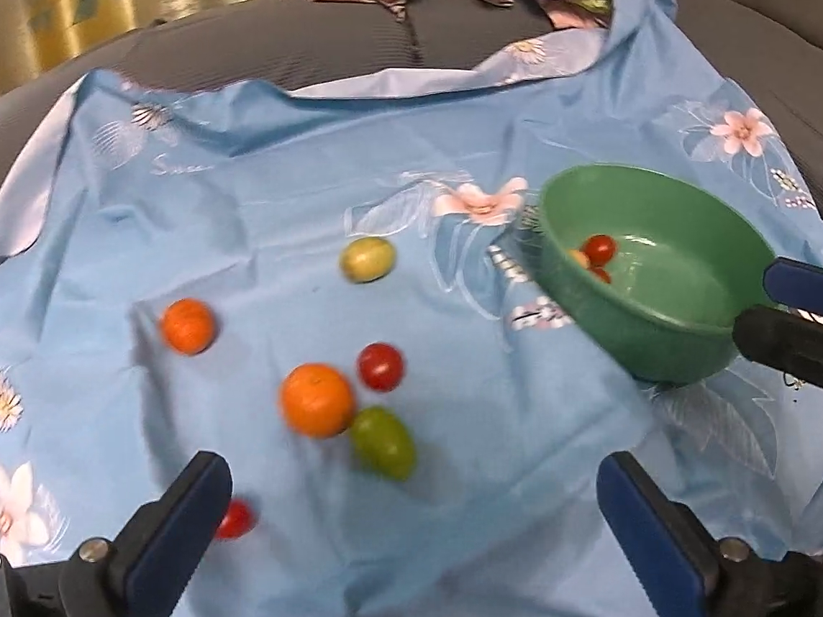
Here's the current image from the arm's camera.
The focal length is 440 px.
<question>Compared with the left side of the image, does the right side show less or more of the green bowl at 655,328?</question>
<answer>more</answer>
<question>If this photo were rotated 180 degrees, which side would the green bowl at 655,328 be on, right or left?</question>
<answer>left</answer>
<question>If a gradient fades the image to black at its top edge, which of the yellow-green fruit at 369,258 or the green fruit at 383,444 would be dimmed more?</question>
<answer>the yellow-green fruit</answer>
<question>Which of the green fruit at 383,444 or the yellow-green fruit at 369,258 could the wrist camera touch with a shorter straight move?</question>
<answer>the green fruit</answer>
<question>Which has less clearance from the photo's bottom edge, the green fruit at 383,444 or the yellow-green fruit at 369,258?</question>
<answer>the green fruit</answer>
